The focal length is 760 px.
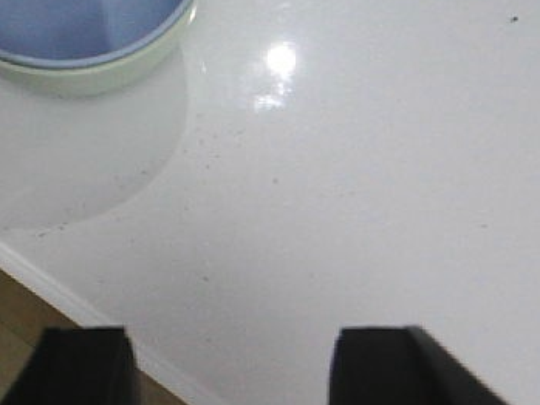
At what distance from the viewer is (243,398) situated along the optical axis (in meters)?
0.34

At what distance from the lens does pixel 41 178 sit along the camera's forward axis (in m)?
0.37

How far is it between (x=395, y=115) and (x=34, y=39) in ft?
0.62

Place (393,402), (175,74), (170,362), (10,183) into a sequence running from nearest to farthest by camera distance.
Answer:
(393,402) → (170,362) → (10,183) → (175,74)

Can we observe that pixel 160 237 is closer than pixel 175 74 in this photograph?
Yes

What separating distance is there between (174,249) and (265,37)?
0.13 meters

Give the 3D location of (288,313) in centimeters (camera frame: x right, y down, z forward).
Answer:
(0.8, 5.1, 35.6)

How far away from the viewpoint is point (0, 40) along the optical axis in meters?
0.36

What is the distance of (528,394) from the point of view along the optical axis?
353mm

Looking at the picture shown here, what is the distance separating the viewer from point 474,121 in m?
0.41

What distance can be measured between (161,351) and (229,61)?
158mm

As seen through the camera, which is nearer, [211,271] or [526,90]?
[211,271]

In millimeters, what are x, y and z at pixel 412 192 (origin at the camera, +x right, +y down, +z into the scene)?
(70, -5, 385)

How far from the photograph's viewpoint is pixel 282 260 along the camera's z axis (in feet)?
1.20

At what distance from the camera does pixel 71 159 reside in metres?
0.37

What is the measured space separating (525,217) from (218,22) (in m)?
0.19

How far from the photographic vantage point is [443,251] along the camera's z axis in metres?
0.38

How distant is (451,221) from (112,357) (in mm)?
304

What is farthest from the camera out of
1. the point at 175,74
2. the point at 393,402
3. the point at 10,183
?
the point at 175,74

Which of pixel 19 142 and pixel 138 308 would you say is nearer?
pixel 138 308

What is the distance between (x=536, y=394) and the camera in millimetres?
354

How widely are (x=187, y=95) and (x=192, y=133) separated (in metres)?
0.02

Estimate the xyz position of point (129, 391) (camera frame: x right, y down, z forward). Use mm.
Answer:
(-19, 26, 103)
